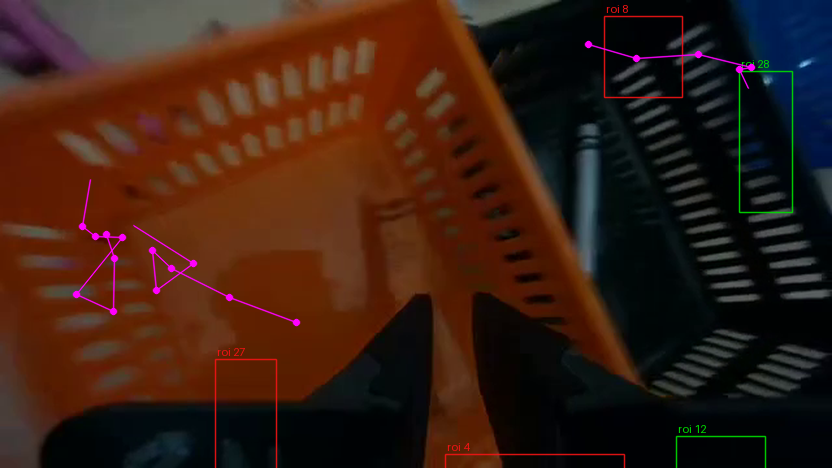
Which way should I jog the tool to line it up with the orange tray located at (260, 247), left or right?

Left

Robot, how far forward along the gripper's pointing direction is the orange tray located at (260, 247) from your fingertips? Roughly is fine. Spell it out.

Three centimetres

